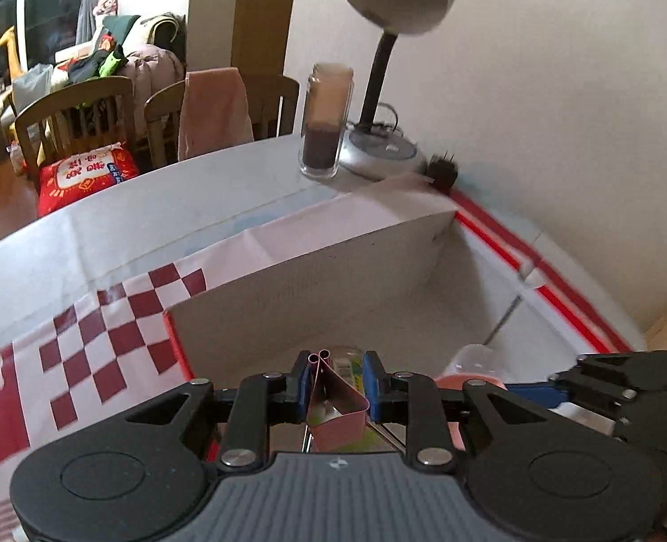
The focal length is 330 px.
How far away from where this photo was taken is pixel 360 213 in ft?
1.50

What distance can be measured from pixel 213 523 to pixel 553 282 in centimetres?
54.4

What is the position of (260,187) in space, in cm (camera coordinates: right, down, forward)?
(-10.7, -12.2, 47.2)

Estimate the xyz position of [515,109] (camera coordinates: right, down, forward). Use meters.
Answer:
(0.354, -0.319, 0.526)

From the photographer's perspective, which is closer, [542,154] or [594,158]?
[594,158]

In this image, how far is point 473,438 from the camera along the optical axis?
0.07 meters

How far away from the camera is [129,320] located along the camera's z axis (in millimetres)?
282

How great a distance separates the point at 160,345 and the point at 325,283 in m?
0.17

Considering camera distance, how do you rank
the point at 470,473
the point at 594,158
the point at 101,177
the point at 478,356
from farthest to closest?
the point at 101,177, the point at 594,158, the point at 478,356, the point at 470,473

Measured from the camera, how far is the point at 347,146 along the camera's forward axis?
1.811 feet

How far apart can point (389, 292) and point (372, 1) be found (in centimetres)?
34.6

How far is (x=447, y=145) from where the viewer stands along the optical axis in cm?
68.4

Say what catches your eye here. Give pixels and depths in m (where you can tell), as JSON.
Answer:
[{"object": "open box", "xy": [385, 266], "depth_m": 0.306}, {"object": "thin pink metal cookie cutter", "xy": [336, 403]}]

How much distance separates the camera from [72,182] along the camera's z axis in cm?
70.3

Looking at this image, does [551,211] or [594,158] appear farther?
[551,211]

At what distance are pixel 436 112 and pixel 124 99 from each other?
97.5 cm

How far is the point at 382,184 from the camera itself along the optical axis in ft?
1.68

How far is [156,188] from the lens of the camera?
0.44 metres
